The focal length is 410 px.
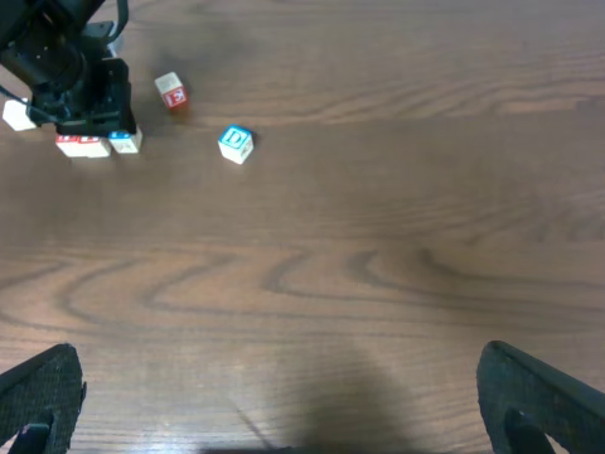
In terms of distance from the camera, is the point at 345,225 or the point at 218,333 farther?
the point at 345,225

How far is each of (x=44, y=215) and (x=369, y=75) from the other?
46.1cm

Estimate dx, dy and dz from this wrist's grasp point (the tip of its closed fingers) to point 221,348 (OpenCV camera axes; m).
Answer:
(-0.077, 0.091, 0.322)

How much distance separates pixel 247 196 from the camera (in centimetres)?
48.9

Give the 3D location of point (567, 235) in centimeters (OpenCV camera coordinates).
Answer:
(28.7, 0.9, 46.3)

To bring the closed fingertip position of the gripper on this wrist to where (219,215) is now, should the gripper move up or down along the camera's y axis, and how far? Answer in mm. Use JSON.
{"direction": "up", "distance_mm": 49}

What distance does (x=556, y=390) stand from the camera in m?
0.073

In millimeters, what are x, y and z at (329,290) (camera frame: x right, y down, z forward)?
(28, 68, 440)

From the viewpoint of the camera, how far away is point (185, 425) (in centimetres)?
38.7

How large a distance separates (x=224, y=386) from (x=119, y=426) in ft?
0.361

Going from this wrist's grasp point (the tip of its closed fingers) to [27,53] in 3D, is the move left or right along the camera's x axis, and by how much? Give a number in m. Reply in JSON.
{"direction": "left", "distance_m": 0.217}

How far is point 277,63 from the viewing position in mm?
578

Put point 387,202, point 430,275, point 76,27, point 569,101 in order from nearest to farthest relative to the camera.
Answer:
1. point 76,27
2. point 430,275
3. point 387,202
4. point 569,101

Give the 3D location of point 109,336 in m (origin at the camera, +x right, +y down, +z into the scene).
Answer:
(-0.207, 0.117, 0.422)

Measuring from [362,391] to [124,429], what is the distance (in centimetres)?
23.5

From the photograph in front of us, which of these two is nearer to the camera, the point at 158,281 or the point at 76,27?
the point at 76,27

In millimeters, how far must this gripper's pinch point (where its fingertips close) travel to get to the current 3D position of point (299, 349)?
333

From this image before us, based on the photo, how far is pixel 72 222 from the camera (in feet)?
1.569

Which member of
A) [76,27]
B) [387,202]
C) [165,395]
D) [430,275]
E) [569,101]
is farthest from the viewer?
[569,101]

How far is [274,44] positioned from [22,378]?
1.960ft

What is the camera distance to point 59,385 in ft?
0.282

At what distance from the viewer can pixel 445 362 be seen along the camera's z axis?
1.342 ft

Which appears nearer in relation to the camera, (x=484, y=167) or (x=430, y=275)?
(x=430, y=275)

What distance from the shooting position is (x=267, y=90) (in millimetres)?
558

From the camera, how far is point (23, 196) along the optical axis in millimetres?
494

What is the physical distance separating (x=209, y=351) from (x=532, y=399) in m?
0.378

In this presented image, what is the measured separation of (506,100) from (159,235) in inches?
18.41
